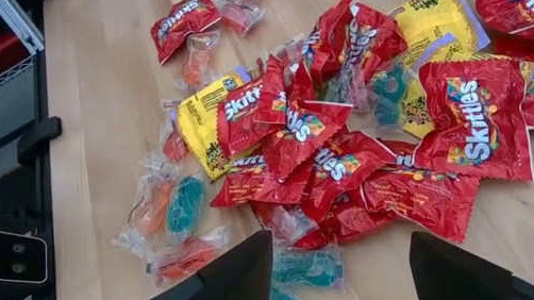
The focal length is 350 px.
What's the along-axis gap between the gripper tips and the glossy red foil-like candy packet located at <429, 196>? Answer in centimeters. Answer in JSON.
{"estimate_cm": 9.5}
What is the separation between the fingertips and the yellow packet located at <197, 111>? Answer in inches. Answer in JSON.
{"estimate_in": 8.9}
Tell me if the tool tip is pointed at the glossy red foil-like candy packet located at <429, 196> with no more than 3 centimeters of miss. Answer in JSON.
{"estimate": false}
